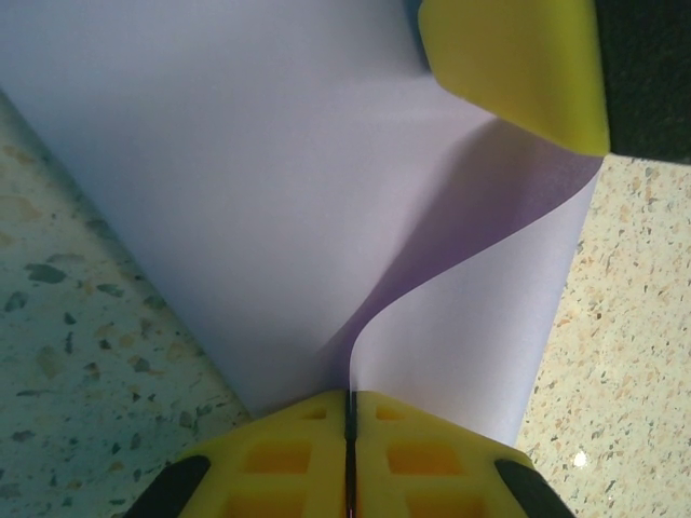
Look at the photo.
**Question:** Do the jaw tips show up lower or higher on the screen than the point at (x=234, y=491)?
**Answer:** higher

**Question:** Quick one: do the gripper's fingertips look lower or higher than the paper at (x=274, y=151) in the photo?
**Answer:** lower

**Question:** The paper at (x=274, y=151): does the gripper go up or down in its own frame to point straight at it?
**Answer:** up

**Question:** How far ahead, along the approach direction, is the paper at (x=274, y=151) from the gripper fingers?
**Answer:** 0.8 cm

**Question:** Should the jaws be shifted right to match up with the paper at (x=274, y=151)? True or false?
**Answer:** false

